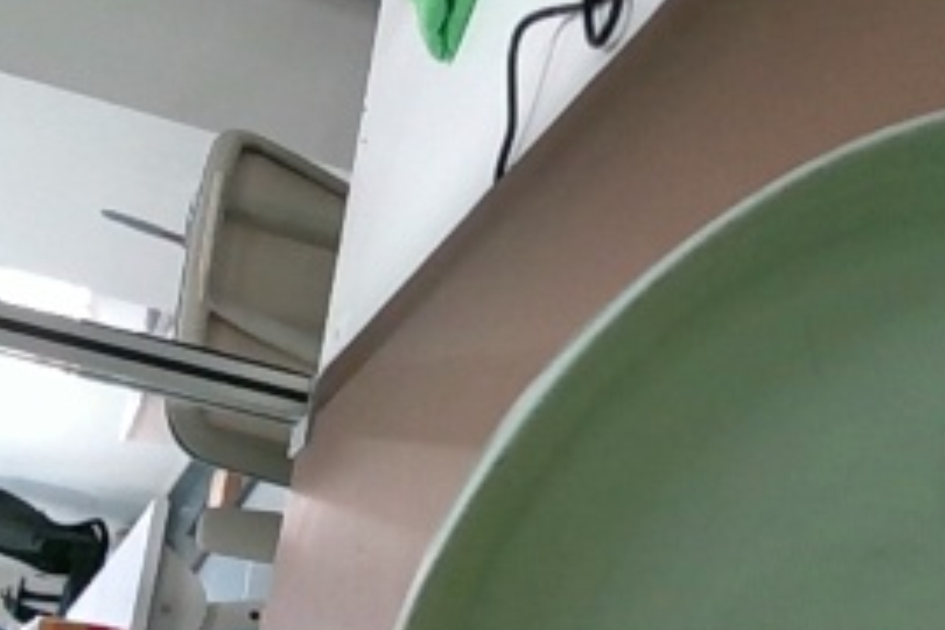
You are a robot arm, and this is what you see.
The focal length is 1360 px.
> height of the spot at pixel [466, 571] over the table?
about 19.0 cm
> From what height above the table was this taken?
about 24.1 cm
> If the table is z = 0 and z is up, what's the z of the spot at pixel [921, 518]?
about 12.9 cm
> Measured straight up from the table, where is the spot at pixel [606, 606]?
about 16.9 cm
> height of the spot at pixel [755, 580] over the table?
about 14.9 cm
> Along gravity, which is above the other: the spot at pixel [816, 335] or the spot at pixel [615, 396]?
the spot at pixel [615, 396]
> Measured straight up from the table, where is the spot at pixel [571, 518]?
about 17.8 cm
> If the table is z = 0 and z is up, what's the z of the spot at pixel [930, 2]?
about 0.0 cm
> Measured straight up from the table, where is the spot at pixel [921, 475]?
about 13.2 cm
